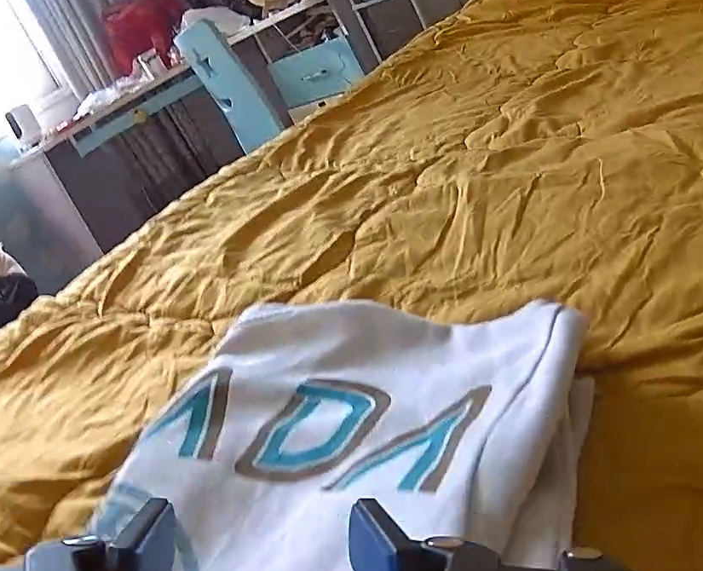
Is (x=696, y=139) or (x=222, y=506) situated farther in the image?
(x=696, y=139)

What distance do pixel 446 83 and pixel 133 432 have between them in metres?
0.81

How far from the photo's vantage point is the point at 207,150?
2.90 meters

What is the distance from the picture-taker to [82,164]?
212.1 cm

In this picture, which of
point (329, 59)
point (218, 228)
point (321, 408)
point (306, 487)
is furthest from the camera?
point (329, 59)

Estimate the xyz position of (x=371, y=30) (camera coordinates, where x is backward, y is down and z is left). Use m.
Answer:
(-1.794, -0.762, -0.077)

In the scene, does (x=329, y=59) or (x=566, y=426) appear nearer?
(x=566, y=426)

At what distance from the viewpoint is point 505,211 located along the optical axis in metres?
0.49

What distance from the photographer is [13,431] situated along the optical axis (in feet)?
1.60

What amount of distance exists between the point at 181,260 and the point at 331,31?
1.46 metres

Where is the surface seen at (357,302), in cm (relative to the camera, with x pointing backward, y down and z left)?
(-41.0, 1.1, -0.4)

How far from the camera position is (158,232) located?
2.572ft

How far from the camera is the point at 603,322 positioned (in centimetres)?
34.2

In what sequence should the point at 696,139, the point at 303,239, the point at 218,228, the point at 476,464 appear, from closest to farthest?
the point at 476,464
the point at 696,139
the point at 303,239
the point at 218,228

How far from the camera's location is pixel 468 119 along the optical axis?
80.0 cm

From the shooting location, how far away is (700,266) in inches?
13.58

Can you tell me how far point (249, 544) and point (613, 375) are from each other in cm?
19.5

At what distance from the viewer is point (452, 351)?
34.9 centimetres

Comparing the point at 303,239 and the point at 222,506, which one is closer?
the point at 222,506

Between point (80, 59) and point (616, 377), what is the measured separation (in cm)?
263.5

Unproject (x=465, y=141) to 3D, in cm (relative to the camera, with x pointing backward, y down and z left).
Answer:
(-73.6, -17.1, -13.7)

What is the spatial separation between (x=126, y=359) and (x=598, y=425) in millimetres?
415

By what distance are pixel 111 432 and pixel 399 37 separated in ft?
5.42
